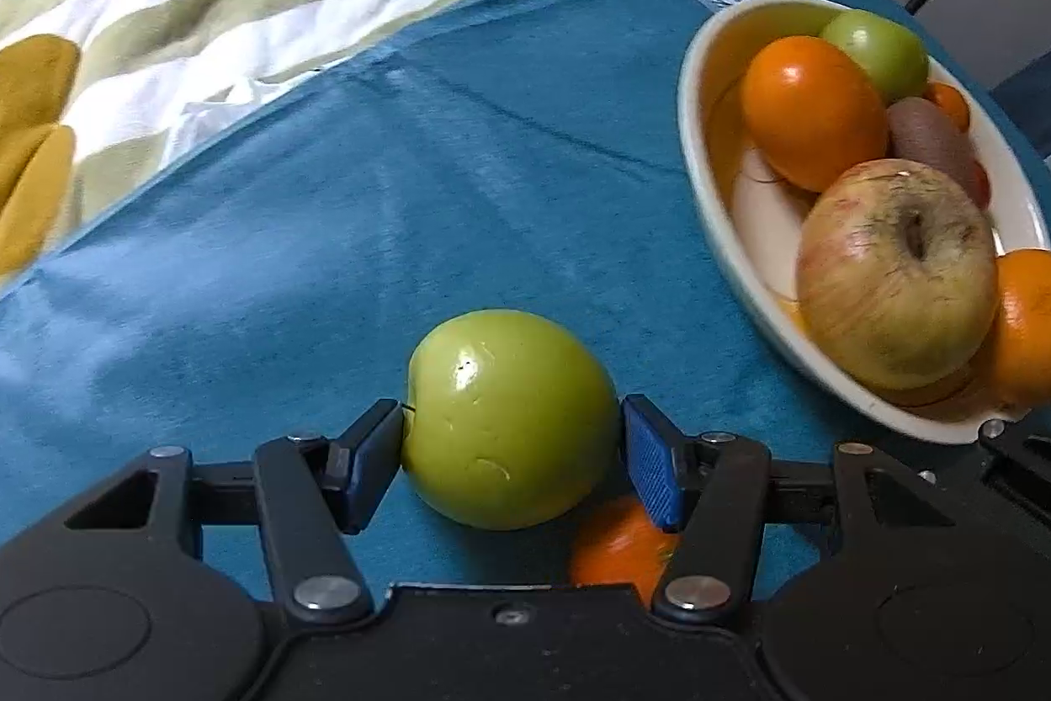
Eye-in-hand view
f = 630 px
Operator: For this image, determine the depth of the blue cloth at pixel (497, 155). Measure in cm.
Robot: 22.1 cm
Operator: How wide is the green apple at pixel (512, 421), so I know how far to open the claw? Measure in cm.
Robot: 4.8 cm
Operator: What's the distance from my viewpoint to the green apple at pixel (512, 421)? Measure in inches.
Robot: 5.1 in
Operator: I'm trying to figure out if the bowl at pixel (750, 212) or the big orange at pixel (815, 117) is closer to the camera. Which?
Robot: the big orange
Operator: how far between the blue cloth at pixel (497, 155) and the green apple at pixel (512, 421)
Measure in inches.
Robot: 4.6 in
